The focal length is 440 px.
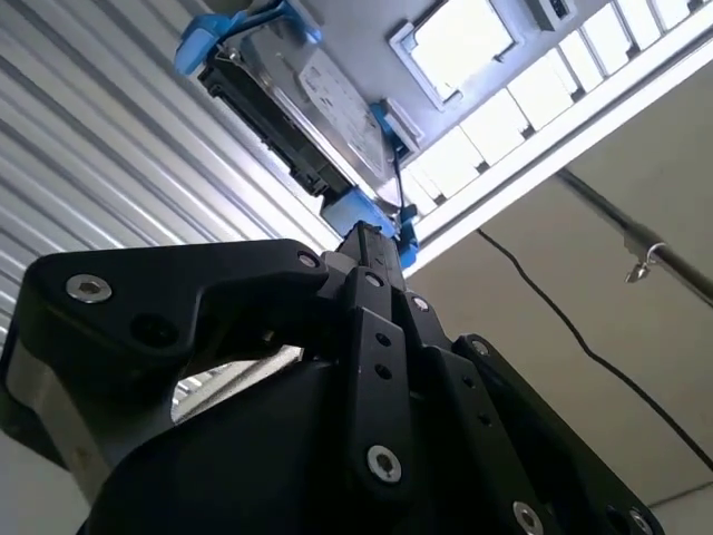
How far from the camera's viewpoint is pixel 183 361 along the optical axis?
7.1 centimetres

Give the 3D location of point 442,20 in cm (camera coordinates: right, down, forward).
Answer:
(5.3, -14.7, 26.3)

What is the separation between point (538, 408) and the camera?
99 millimetres

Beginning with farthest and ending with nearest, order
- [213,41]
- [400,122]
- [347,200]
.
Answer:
1. [400,122]
2. [347,200]
3. [213,41]

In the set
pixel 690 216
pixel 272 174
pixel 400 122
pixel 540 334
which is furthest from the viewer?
pixel 540 334

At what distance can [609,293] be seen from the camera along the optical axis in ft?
4.617

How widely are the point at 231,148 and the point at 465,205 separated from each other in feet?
0.597

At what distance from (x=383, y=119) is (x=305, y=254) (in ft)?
0.622

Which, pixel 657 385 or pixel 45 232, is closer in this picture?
pixel 45 232

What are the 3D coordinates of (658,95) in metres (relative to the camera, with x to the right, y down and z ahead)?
(0.208, -0.116, 0.298)

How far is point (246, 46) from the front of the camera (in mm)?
160

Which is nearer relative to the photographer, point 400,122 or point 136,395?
point 136,395

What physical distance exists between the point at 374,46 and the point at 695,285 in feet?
1.296

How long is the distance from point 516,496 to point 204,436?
4.9 centimetres

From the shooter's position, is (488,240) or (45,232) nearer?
(45,232)

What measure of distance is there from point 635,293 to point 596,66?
4.388ft

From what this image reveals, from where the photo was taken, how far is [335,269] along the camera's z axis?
0.127m

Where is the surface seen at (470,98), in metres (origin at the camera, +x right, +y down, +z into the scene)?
(0.077, -0.110, 0.290)

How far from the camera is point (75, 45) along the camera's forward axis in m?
0.283

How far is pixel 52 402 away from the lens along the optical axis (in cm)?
7.0

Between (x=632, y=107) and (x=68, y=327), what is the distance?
354 millimetres

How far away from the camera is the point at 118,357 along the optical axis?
0.065 meters

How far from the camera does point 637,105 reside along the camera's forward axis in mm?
302
